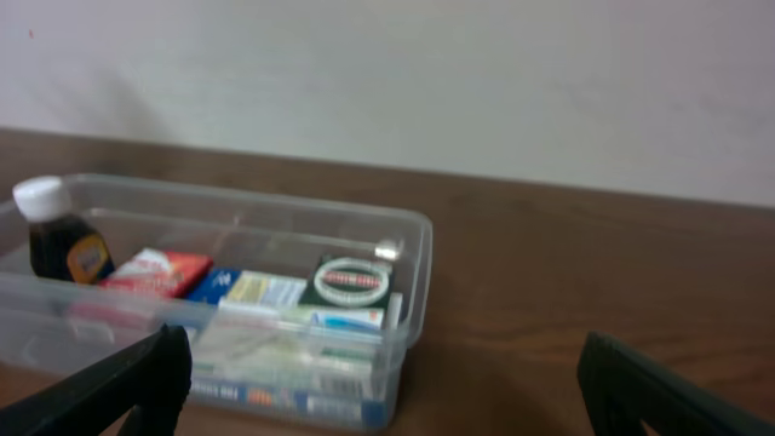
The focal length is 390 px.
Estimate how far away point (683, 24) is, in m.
0.473
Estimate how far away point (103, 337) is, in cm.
25.2
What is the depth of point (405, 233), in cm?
31.4
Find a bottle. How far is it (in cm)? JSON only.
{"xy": [68, 248], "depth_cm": 30.4}
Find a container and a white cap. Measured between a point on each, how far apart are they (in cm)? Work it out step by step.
Container: pixel (262, 231), depth ≈ 34.3 cm
White cap: pixel (41, 198), depth ≈ 28.6 cm
Difference across the image ≈ 14.8 cm
Depth difference = 34.3 − 28.6 = 5.7 cm
Straight-line distance = √(difference across the image² + depth difference²) = √(14.8² + 5.7²) = 15.9 cm
